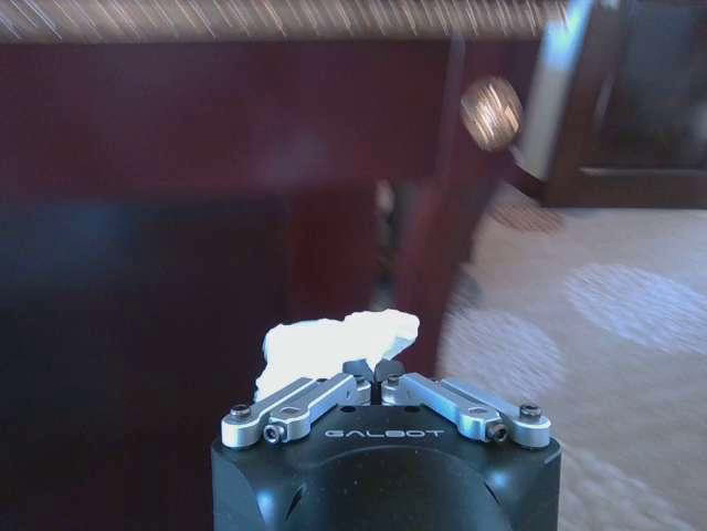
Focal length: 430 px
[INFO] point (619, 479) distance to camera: 33.2 in
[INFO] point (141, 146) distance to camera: 11.2 in
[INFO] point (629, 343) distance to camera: 46.0 in
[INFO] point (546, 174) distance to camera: 73.4 in
